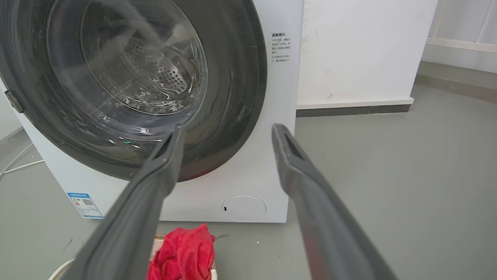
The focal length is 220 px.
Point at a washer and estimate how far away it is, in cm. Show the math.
Pixel: (131, 47)
Opposite edges: (3, 91), (296, 91)
Apparent size = 296 − 3 = 293 px
Actual size ≈ 54.0 cm
Depth = focal length × actual size / apparent size = 220 × 54.0 / 293 = 40.5 cm
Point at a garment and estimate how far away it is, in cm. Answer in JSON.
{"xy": [183, 260], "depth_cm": 42.1}
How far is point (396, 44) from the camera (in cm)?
81.5
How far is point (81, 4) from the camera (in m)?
0.37
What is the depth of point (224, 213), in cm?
59.1
